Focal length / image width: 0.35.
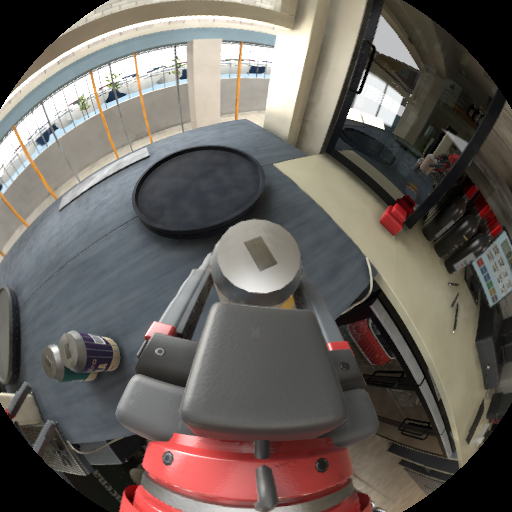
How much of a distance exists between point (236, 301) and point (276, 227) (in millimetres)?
57

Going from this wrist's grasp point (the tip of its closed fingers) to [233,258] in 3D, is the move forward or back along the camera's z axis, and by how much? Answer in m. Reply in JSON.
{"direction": "back", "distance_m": 0.060}

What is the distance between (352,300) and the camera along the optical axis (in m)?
0.327

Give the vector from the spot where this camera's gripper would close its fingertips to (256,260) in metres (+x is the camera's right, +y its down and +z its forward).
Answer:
(0.002, -0.006, -0.060)

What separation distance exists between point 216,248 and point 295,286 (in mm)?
59

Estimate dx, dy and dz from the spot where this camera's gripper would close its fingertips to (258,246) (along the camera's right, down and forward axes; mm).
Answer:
(3, -15, -55)

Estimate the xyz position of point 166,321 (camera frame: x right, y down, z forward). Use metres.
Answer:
(-0.044, 0.032, 0.075)

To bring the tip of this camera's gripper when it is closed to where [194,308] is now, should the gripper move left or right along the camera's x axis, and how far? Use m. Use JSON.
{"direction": "left", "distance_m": 0.033}

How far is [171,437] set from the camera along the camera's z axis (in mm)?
24

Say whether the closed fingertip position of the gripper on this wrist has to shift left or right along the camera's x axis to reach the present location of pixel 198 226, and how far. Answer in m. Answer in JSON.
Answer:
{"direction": "left", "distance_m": 0.111}

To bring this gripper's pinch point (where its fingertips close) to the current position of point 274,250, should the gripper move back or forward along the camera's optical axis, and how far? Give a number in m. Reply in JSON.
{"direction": "back", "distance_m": 0.055}

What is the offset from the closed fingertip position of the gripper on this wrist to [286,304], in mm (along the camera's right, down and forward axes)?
(57, 80, 145)

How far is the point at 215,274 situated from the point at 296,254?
5.4cm

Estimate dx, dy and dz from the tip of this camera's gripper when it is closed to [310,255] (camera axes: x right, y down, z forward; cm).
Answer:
(11.8, -1.0, 20.0)

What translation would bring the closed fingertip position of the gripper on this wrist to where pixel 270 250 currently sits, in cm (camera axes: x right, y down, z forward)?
(1.1, -1.2, -5.5)

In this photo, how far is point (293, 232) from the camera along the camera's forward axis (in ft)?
1.290

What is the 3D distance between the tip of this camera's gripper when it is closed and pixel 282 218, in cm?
26.8

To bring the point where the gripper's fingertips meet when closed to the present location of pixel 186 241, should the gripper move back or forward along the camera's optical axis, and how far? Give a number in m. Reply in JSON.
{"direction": "forward", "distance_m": 0.188}

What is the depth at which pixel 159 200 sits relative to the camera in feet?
1.242

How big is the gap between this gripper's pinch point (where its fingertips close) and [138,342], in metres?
0.272
